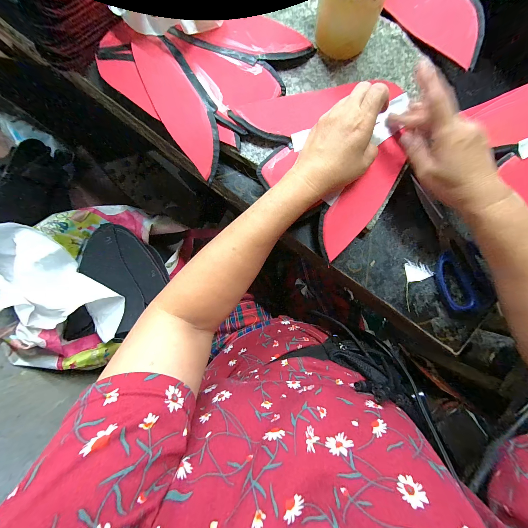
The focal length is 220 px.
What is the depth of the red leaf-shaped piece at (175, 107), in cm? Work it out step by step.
Edge pixels: (133, 33), (217, 164)
True size ≈ 20.8 cm
Size in the image = √((217 - 133)² + (164 - 33)²) = 156 px
Distance from the camera = focal length × true size / size in the image = 220 × 20.8 / 156 = 29.3 cm
